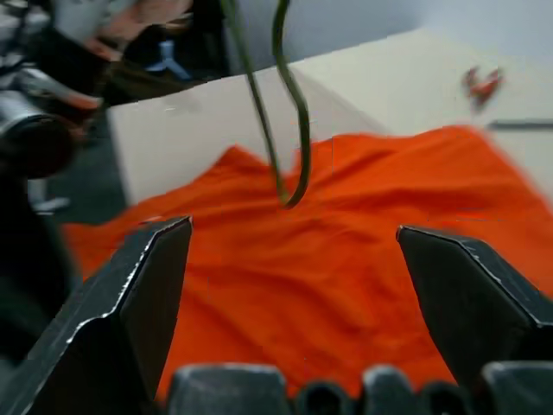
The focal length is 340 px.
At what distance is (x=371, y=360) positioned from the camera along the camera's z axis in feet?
0.85

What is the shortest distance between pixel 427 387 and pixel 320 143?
0.43 meters

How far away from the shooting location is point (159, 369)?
0.07 m

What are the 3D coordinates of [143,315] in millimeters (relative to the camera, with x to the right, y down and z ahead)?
(-24, 21, 64)

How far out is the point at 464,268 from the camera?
0.238 ft

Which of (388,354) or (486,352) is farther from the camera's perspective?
(388,354)

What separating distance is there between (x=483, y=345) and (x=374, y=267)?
10.17 inches

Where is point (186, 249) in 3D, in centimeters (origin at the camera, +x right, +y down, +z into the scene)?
(-2.5, 1.2, 9.8)

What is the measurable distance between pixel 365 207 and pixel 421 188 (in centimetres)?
6.8

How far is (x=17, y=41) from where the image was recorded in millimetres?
281

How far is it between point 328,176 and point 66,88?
11.17 inches

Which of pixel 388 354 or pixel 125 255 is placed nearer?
pixel 125 255

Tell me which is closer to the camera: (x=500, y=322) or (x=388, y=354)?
(x=500, y=322)

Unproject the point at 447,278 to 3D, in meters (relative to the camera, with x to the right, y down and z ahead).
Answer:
(0.041, 0.017, 0.079)

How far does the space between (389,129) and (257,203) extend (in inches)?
9.33

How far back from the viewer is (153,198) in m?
0.42

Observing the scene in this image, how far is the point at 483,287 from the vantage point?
67 millimetres

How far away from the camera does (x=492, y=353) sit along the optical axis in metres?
0.06

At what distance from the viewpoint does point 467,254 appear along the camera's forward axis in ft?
0.24

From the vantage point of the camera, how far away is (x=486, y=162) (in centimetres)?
41.4

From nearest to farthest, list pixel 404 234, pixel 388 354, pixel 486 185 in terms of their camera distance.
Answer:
pixel 404 234, pixel 388 354, pixel 486 185

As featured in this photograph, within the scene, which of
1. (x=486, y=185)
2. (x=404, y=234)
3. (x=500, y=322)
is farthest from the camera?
(x=486, y=185)

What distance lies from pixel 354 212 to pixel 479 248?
30.4 centimetres
